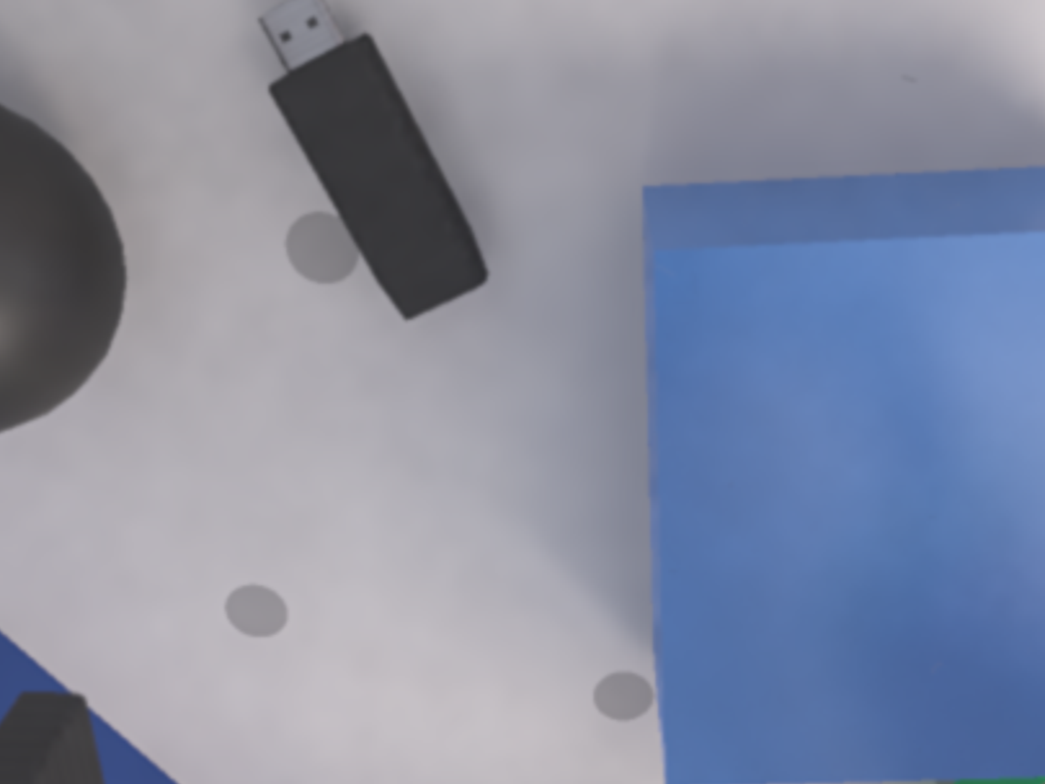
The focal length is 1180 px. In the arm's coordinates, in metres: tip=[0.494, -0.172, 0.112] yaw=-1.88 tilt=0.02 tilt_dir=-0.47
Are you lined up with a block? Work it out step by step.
Block: at (909, 465)
Spot straight below the gripper: (594, 464)
Offset right in the picture ~ 0.036 m
Offset up in the picture ~ 0.016 m
Picture right, in the arm's axes = (cos(yaw), sin(yaw)) = (cos(-1.88), sin(-1.88)) = (-0.304, -0.953)
Picture up, in the arm's axes = (-sin(yaw), cos(yaw)) = (0.953, -0.304)
Move = offset right * picture right + offset up * picture up = 0.036 * (-0.304, -0.953) + 0.016 * (0.953, -0.304) = (0.004, -0.039) m
New position = tip + move = (0.494, -0.172) + (0.004, -0.039) = (0.498, -0.211) m
Distance to move = sqrt(0.004**2 + (-0.039)**2) = 0.039 m
Lined up (within 0.02 m)? 0.039 >= 0.02, so no
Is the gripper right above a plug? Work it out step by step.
Plug: at (372, 158)
Spot straight below the gripper: (594, 464)
Offset right in the picture ~ -0.028 m
Offset up in the picture ~ 0.044 m
Picture right, in the arm's axes = (cos(yaw), sin(yaw)) = (cos(-1.88), sin(-1.88)) = (-0.304, -0.953)
Picture up, in the arm's axes = (-sin(yaw), cos(yaw)) = (0.953, -0.304)
Move = offset right * picture right + offset up * picture up = -0.028 * (-0.304, -0.953) + 0.044 * (0.953, -0.304) = (0.050, 0.013) m
New position = tip + move = (0.494, -0.172) + (0.050, 0.013) = (0.544, -0.159) m
Distance to move = sqrt(0.050**2 + 0.013**2) = 0.052 m
Lined up (within 0.02 m)? 0.052 >= 0.02, so no
